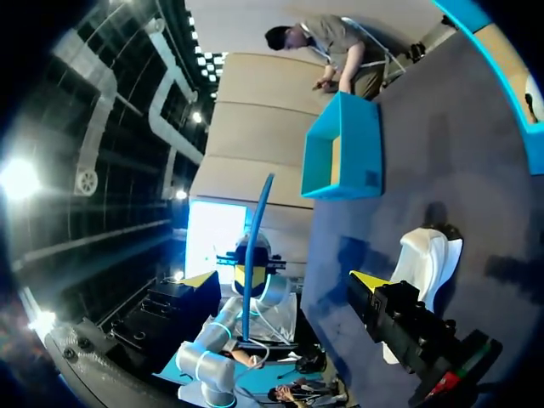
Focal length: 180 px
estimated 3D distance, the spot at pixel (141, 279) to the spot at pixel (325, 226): 5.94 m
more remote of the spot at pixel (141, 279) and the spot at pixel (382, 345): the spot at pixel (141, 279)
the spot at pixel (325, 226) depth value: 0.82 m
